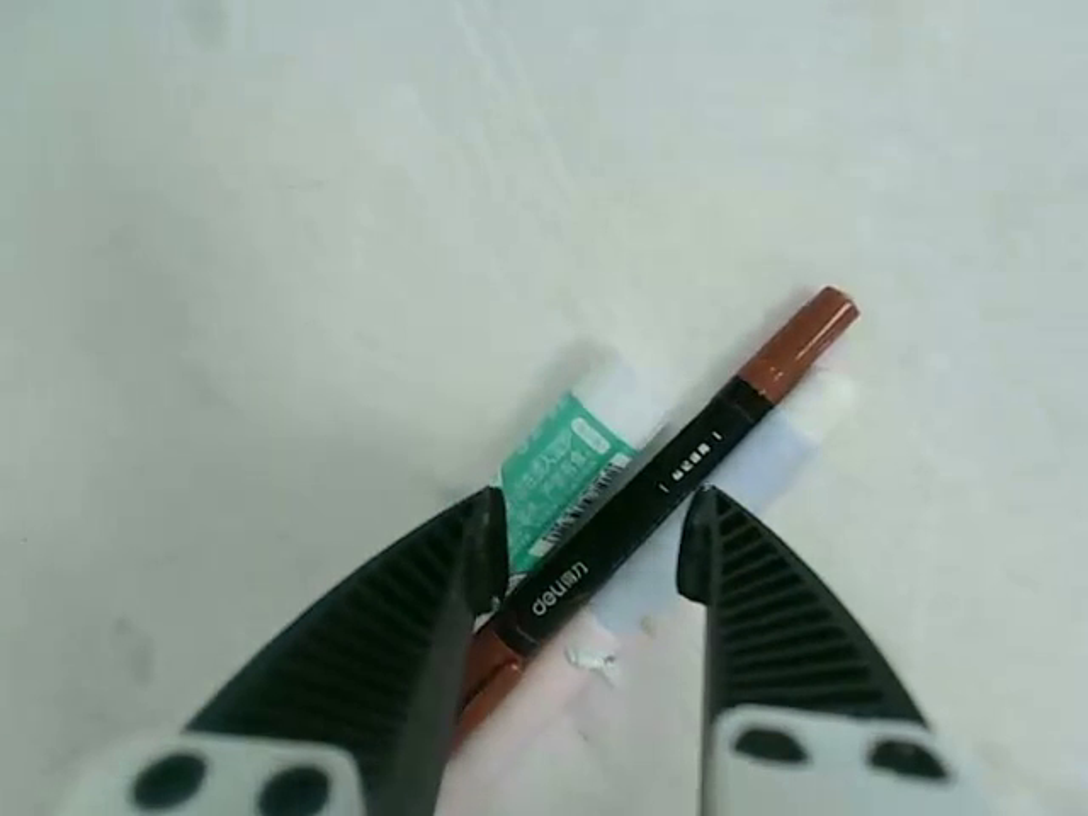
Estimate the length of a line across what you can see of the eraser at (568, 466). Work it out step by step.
Physical size ≈ 2.0 cm
Edge pixels: (531, 432), (599, 494)
Size in pixels = √((599 − 531)² + (494 − 432)²) = 92 px
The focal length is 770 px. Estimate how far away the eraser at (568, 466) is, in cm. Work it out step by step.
Depth = focal length × physical size / size in pixels = 770 × 2.0 / 92 = 16.7 cm
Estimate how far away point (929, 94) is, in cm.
15.9
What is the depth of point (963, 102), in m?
0.159
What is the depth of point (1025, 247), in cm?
16.0
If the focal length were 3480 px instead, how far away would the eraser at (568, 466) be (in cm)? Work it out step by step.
Depth = focal length × physical size / size in pixels = 3480 × 2.0 / 92 = 75.7 cm
